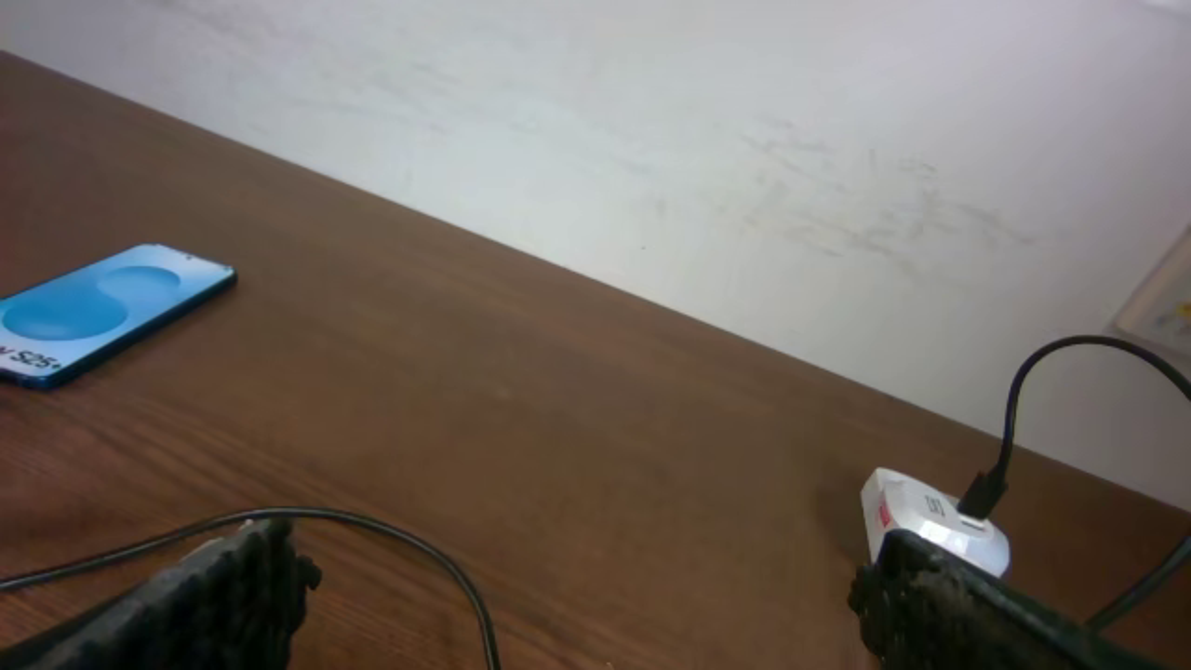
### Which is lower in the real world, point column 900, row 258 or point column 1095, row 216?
Point column 900, row 258

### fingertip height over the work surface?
About 17.5 cm

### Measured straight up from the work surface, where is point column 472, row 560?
About 0.0 cm

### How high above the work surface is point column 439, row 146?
About 7.7 cm

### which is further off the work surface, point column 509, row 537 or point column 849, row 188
Point column 849, row 188

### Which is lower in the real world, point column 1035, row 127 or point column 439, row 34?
Point column 439, row 34

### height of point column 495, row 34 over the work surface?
About 19.7 cm

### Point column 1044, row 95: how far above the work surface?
About 29.2 cm

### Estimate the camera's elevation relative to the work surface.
About 24.9 cm

